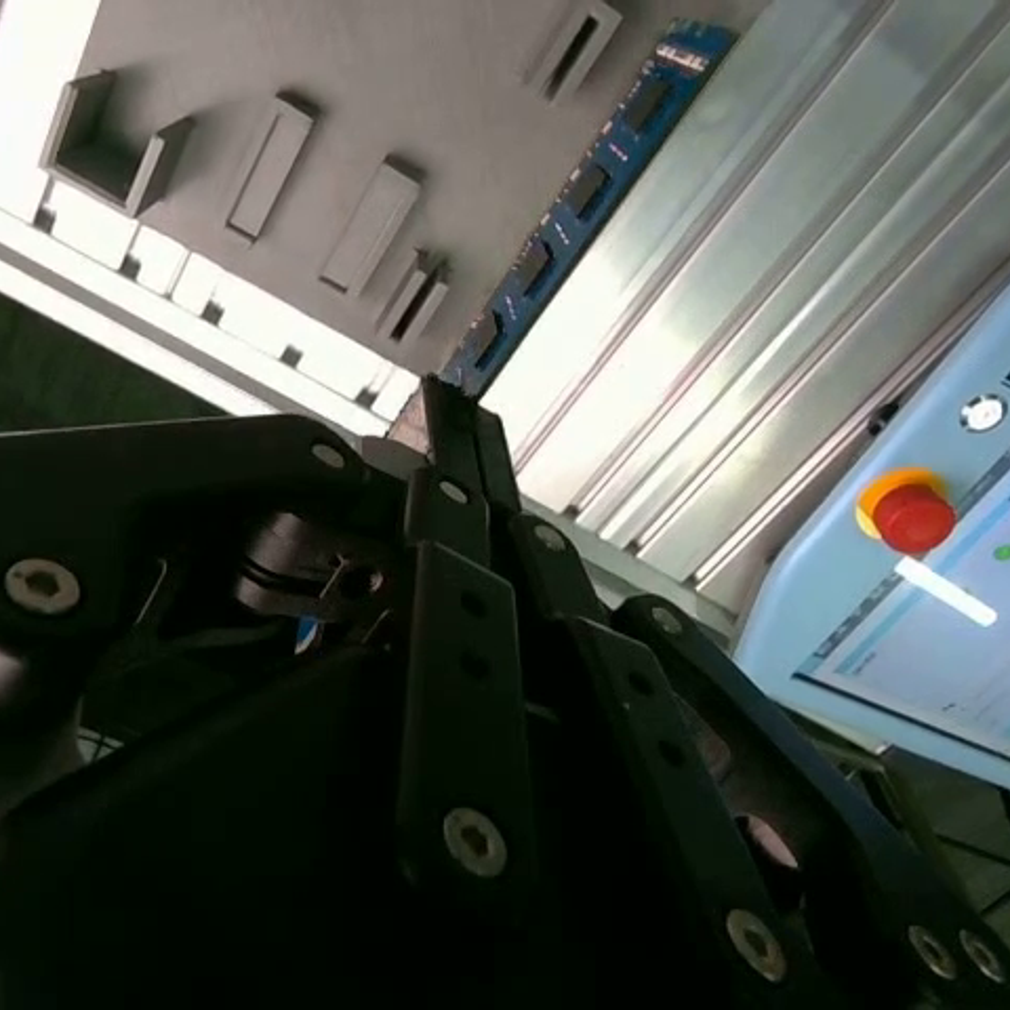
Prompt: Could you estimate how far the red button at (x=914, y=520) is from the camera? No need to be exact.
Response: Roughly 35cm

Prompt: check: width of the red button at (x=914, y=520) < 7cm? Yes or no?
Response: Yes

